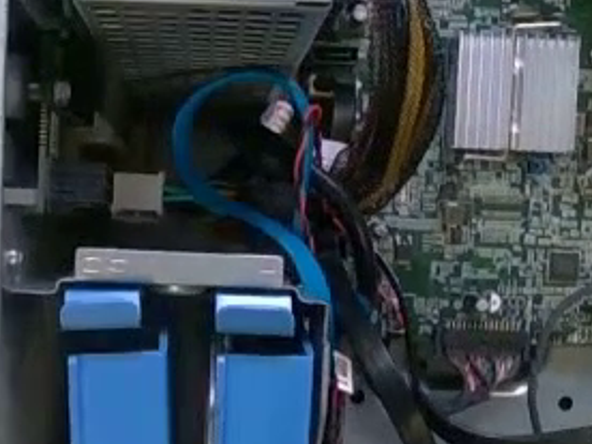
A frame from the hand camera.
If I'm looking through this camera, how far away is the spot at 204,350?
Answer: ~7.3 inches
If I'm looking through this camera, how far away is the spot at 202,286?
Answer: ~7.1 inches
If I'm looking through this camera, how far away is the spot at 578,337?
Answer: ~12.9 inches
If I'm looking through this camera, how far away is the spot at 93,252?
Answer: ~6.9 inches
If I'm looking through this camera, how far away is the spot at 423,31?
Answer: ~9.5 inches
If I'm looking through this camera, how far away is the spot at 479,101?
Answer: ~12.4 inches
